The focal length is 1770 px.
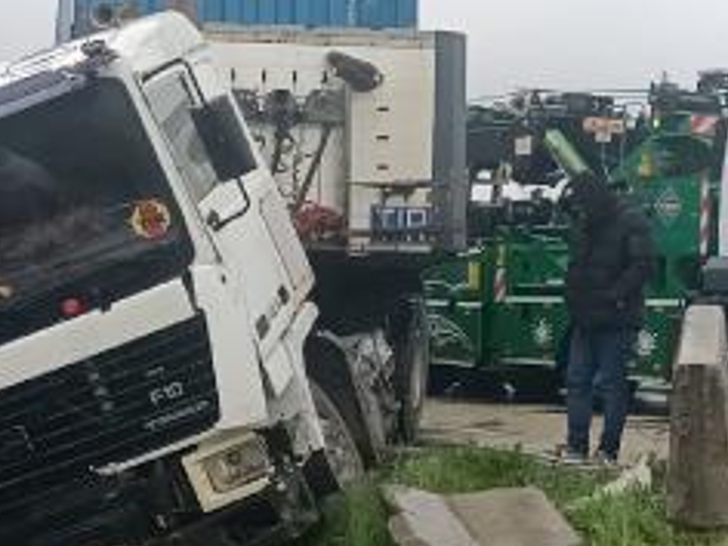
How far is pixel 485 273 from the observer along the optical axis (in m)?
15.4

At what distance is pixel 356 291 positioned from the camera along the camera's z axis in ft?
35.7

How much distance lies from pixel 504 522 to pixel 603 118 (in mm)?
8195

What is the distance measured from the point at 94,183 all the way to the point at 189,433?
1038 millimetres

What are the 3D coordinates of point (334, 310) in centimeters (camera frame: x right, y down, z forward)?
(-18, 22, 1062)

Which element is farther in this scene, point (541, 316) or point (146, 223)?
point (541, 316)

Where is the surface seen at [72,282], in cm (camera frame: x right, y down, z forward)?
(-108, 3, 656)

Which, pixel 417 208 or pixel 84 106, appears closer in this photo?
pixel 84 106

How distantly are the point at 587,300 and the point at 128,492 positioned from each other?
137 inches

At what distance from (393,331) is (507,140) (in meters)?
3.99

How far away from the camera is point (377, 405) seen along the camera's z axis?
9771 mm

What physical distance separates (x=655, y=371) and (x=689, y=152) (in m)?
1.71

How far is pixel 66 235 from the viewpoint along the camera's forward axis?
6754 mm

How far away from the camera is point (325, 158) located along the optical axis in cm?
1044

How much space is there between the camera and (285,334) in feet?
24.9

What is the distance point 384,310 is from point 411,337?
74 cm

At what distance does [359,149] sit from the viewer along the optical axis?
34.3 feet

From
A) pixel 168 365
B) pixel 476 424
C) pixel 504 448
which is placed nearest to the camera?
pixel 168 365

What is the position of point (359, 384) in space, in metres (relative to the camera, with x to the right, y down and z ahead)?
(-0.02, 0.58, 9.17)

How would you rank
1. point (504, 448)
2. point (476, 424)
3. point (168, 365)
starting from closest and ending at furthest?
point (168, 365), point (504, 448), point (476, 424)

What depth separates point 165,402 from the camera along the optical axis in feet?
21.7

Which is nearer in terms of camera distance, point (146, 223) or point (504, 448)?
point (146, 223)

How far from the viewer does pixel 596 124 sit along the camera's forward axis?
48.6ft
